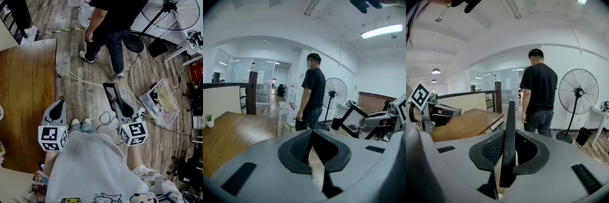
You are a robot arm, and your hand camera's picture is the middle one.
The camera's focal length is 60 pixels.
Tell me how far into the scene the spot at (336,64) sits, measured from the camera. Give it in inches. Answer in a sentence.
In this image, the depth of the spot at (336,64) is roughly 61.4 in.
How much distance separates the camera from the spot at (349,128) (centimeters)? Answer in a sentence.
From the lens, the spot at (349,128) is about 20.3 cm away.
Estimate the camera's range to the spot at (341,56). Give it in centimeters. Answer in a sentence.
From the viewpoint of this photo, the spot at (341,56) is 149.9 cm away.
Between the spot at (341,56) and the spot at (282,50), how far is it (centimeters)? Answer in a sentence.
The distance of the spot at (282,50) from the spot at (341,56) is about 282.6 cm.
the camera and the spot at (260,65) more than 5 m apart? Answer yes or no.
No.
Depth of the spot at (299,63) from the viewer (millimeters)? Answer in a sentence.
Along the camera's viewing axis, the spot at (299,63) is 2431 mm out.
